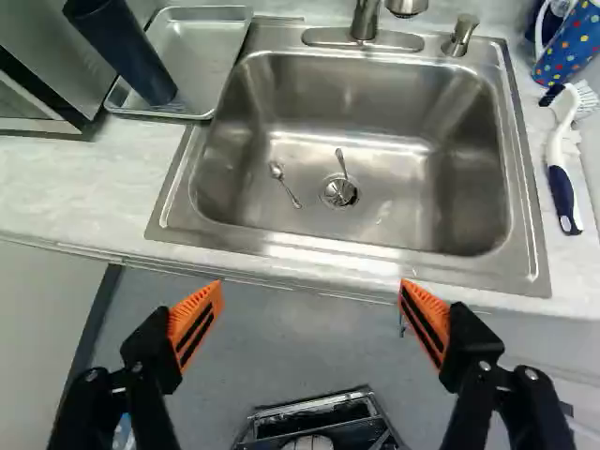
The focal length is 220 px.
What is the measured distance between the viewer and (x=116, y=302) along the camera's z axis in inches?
44.37

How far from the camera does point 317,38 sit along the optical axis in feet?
1.540

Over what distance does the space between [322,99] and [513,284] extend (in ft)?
1.769

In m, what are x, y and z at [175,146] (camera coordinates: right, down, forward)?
(-0.245, -0.162, 0.412)

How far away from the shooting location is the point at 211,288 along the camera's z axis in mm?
165

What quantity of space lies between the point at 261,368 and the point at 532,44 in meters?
1.370

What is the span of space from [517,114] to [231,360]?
4.185ft

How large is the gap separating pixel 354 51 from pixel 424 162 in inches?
12.21

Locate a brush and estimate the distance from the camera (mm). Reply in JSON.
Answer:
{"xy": [560, 173], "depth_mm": 335}

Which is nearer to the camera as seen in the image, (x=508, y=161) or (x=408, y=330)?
(x=508, y=161)

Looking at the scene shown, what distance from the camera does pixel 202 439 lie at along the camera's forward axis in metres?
0.961

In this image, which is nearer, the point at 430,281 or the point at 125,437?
the point at 430,281

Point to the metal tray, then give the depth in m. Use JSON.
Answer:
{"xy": [199, 52], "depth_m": 0.486}

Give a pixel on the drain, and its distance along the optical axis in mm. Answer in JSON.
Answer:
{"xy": [337, 193], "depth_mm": 604}

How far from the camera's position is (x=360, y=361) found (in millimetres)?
1036

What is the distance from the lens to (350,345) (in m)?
1.056

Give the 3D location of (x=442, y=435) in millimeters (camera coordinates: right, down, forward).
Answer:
(582, 869, 945)

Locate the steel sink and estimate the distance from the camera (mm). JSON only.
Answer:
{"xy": [375, 117], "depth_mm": 576}

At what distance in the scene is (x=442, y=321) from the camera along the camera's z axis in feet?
0.418

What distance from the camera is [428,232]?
52.4 centimetres

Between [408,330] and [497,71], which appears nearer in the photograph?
[497,71]

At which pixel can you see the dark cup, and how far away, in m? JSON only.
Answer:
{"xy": [121, 52], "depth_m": 0.334}

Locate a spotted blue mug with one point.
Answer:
[569, 45]
